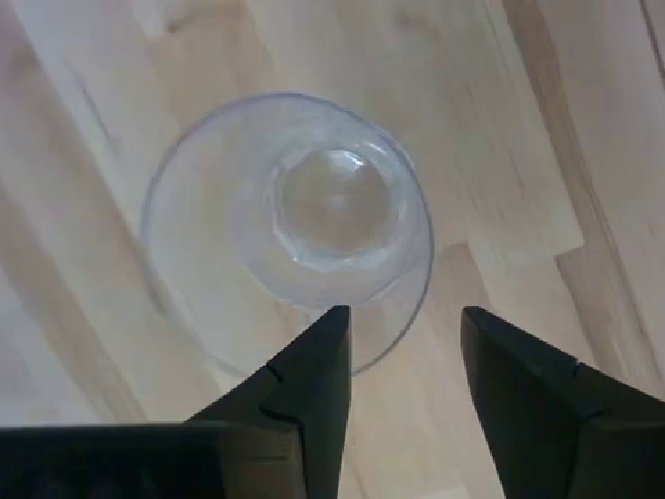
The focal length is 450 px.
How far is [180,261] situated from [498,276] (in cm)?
14.0

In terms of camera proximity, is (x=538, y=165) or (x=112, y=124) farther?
(x=112, y=124)

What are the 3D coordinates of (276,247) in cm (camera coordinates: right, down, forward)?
(-2.4, -0.1, 20.1)

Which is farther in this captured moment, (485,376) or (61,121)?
(61,121)

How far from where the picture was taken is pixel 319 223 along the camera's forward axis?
195mm

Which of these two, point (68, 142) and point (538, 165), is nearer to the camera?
point (538, 165)

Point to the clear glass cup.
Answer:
(286, 228)

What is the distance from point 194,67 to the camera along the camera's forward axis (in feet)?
0.614

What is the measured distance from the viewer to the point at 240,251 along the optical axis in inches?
8.05

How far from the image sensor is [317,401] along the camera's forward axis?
2.52 inches

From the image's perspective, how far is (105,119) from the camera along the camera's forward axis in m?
0.200

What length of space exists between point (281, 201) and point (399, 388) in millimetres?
100

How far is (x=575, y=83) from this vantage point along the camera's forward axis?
16.2 cm

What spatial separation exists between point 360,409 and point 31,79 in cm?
20.3

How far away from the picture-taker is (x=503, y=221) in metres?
0.180

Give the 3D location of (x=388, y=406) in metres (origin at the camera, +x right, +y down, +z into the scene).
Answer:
(0.027, 0.074, 0.211)

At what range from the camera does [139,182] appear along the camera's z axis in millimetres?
204
